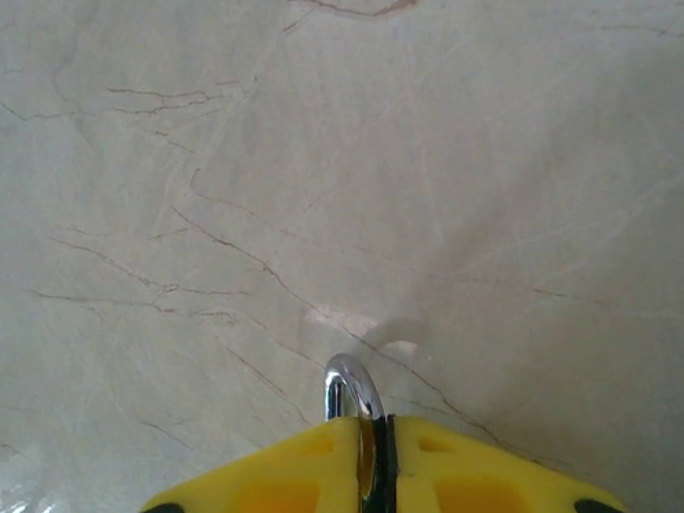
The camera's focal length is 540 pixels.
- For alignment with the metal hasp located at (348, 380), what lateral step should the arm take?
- 0.5 cm left
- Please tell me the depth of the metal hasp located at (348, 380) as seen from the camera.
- 10.1 cm
